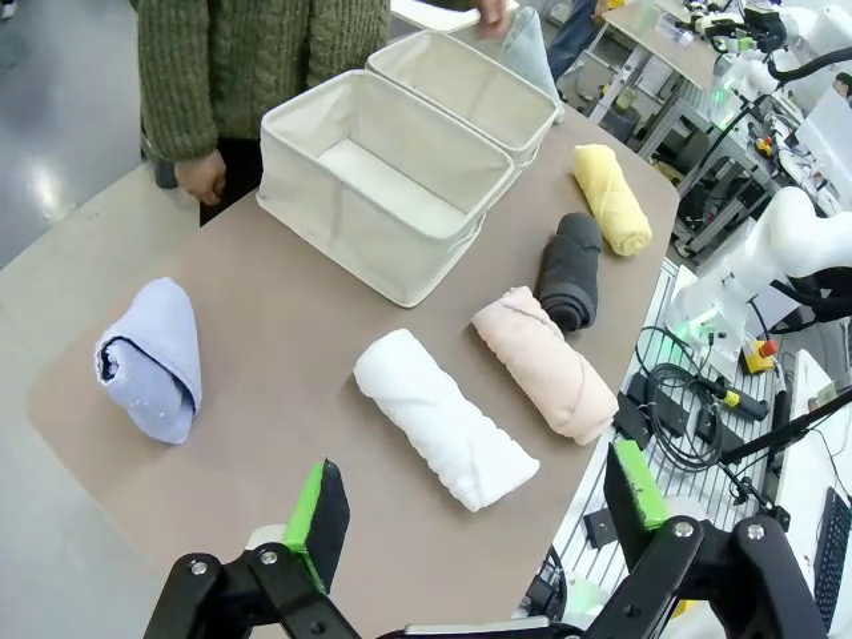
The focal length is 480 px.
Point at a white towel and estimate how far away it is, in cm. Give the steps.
Pixel: (474, 458)
Endpoints: (368, 349), (509, 492)
Apparent size = sqrt((509 - 368)^2 + (492 - 349)^2) = 201 px
Physical size ≈ 20.8 cm
Distance from the camera = focal length * physical size / apparent size = 480 * 20.8 / 201 = 49.7 cm
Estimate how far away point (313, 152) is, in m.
0.674
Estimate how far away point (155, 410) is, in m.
0.361
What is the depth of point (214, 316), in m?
0.538
